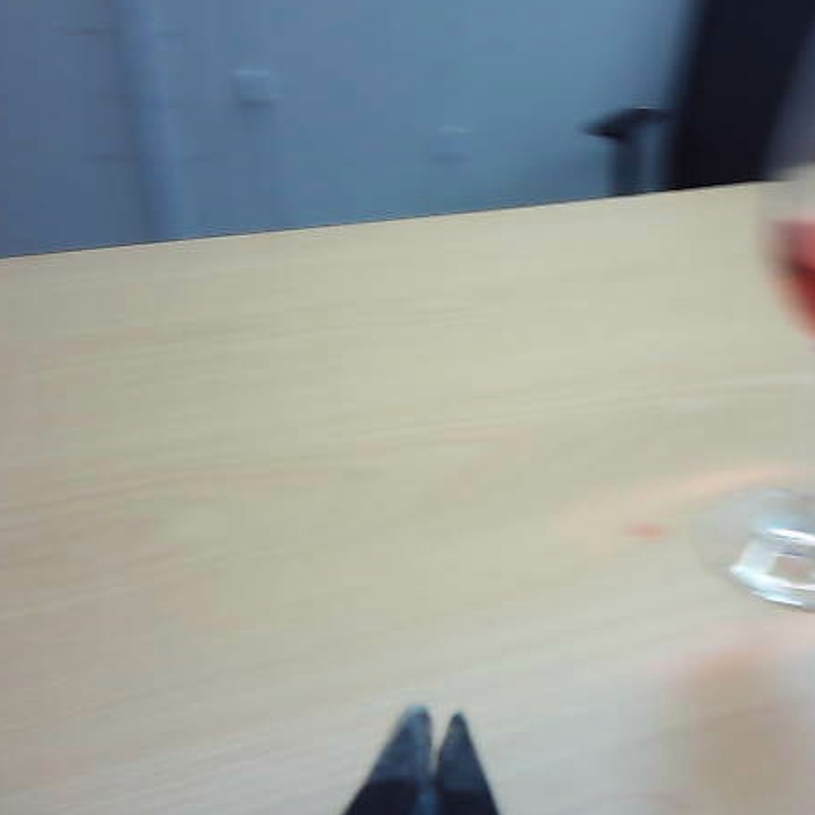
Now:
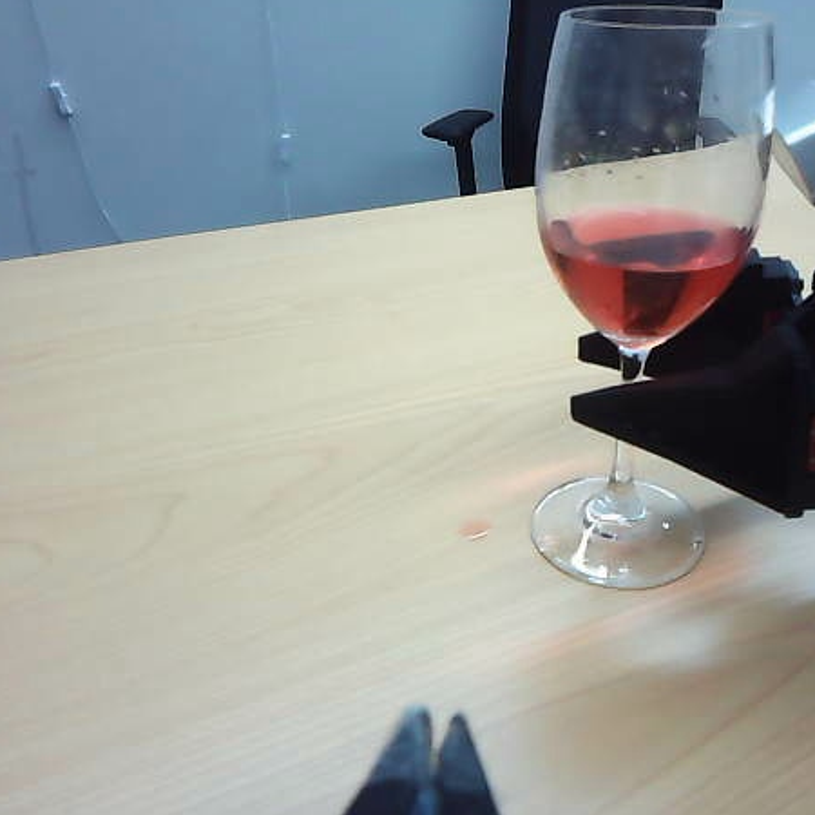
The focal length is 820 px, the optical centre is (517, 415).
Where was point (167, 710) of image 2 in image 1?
[358, 671]
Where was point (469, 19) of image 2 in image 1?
[639, 17]
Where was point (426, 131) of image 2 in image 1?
[585, 128]
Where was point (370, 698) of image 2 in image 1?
[547, 685]
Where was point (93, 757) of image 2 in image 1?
[292, 707]
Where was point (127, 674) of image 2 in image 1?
[322, 632]
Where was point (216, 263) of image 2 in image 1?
[396, 250]
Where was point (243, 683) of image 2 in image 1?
[427, 655]
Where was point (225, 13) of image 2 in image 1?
[404, 10]
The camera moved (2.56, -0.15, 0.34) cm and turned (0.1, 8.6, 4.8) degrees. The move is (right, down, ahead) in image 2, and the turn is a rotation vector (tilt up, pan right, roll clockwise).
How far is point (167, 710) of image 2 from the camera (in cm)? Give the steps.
Match in image 1: (358, 671)
Lens distortion: small
Corrected for the turn = (358, 671) rotated by (-0.1, -8.6, -4.8) degrees = (249, 701)
Shift in x = 249 - 167 = 82 px
Pixels from centre = 249 - 517 = -268 px
Depth = (focal length · move right - pixels from centre · move ahead) / shift = (820 · 2.56 - (-268) · 0.34) / 82 = (2099.2 - (-91.12)) / 82 = 2190.32 / 82 = 26.7 cm
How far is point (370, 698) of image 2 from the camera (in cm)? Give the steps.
Match in image 1: (547, 685)
Lens distortion: small
Corrected for the turn = (547, 685) rotated by (-0.1, -8.6, -4.8) degrees = (446, 689)
Shift in x = 446 - 370 = 76 px
Pixels from centre = 446 - 517 = -71 px
Depth = (focal length · move right - pixels from centre · move ahead) / shift = (820 · 2.56 - (-71) · 0.34) / 76 = (2099.2 - (-24.14)) / 76 = 2123.34 / 76 = 27.9 cm
